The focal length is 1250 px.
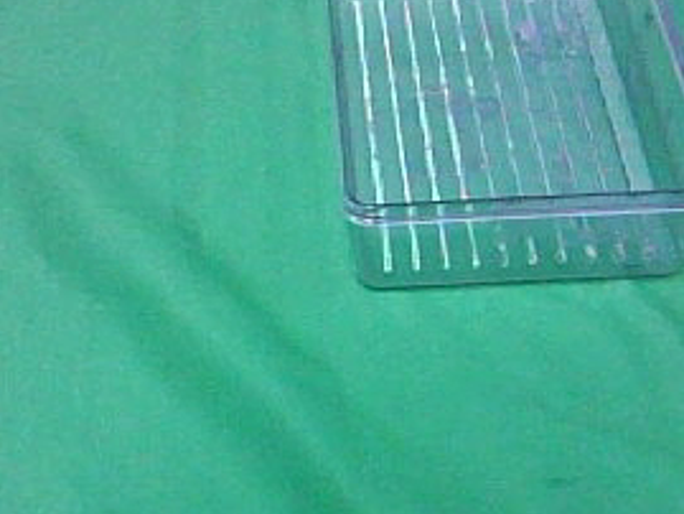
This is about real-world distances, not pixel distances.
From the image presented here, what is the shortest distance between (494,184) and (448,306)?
0.064 m

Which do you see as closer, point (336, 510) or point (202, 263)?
point (336, 510)

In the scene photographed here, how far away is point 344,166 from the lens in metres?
0.468

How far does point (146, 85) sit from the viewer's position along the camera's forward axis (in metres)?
0.533

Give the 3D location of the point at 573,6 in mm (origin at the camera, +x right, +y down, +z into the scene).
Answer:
(104, -112, 567)

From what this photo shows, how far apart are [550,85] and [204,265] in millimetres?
172

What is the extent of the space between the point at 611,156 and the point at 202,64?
17.7cm

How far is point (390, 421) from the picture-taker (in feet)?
1.394

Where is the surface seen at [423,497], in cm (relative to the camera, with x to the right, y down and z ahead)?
(2.6, 7.8, 40.6)

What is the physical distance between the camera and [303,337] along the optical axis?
1.467ft

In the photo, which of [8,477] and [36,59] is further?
[36,59]

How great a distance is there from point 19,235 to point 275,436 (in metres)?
0.135

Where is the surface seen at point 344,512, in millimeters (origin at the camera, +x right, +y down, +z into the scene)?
(1, 82, 402)

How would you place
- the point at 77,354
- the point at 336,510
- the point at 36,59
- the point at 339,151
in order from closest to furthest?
the point at 336,510, the point at 77,354, the point at 339,151, the point at 36,59

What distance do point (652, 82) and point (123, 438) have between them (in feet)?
0.826

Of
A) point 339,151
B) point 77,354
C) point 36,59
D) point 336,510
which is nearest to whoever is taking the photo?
point 336,510

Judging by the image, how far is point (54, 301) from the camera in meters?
0.456

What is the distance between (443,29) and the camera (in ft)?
1.831

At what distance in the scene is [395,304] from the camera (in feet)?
1.499

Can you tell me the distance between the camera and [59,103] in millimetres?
526

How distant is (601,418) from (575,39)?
0.196 metres

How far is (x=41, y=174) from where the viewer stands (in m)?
0.498
